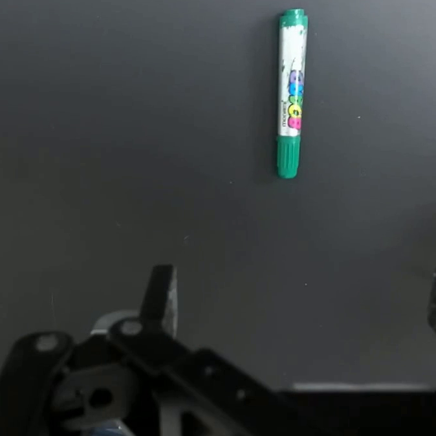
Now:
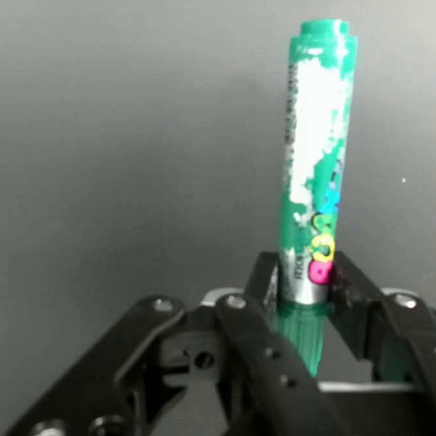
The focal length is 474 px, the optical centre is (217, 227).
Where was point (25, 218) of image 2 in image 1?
[145, 106]
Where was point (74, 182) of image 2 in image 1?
[176, 89]
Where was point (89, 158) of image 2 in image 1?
[187, 77]
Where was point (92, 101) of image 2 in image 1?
[194, 44]
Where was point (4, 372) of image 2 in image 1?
[117, 192]
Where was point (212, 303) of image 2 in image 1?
on the gripper
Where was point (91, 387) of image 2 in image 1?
on the gripper
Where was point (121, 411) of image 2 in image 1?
on the gripper
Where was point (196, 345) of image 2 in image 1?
on the gripper
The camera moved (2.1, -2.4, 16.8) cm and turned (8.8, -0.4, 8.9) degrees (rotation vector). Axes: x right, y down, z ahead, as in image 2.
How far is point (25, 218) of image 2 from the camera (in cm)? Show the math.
Match in image 1: (145, 106)
Lens distortion: small
Without the rotation = (145, 106) rotated by (-8.8, 0.4, -8.9) degrees = (138, 193)
Shift in x = 138 - 25 = 113 px
Pixels from centre = 138 - 217 = -79 px
Depth = (focal length · move right - pixels from centre · move ahead) / shift = (474 · 2.1 - (-79) · 16.8) / 113 = (995.4 - (-1327.2)) / 113 = 2322.6 / 113 = 20.6 cm
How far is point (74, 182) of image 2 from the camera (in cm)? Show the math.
Match in image 1: (176, 89)
Lens distortion: small
Without the rotation = (176, 89) rotated by (-8.8, 0.4, -8.9) degrees = (166, 172)
Shift in x = 166 - 74 = 92 px
Pixels from centre = 166 - 217 = -51 px
Depth = (focal length · move right - pixels from centre · move ahead) / shift = (474 · 2.1 - (-51) · 16.8) / 92 = (995.4 - (-856.8)) / 92 = 1852.2 / 92 = 20.1 cm
